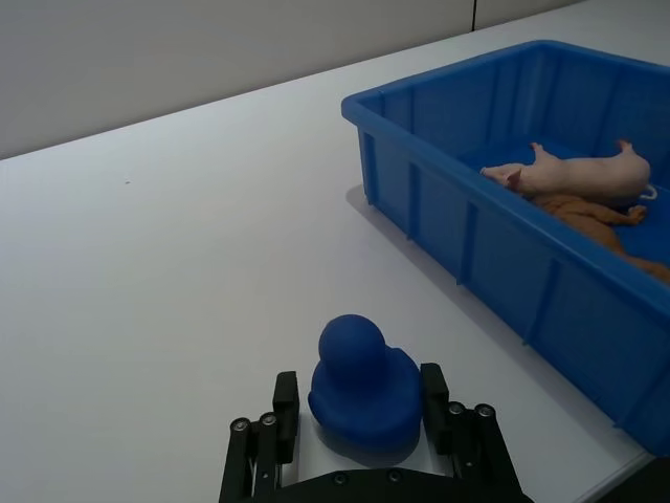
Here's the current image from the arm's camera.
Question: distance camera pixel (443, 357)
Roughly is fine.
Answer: About 195 mm.

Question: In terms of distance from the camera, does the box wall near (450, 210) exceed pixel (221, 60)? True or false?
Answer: False.

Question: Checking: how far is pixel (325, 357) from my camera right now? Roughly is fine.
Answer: About 161 mm.

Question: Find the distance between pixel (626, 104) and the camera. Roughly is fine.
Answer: About 254 mm.

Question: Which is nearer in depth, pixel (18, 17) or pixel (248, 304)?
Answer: Pixel (248, 304).

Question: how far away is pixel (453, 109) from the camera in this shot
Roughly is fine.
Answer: About 274 mm.

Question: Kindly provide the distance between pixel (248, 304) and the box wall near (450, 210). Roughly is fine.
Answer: About 121 mm.

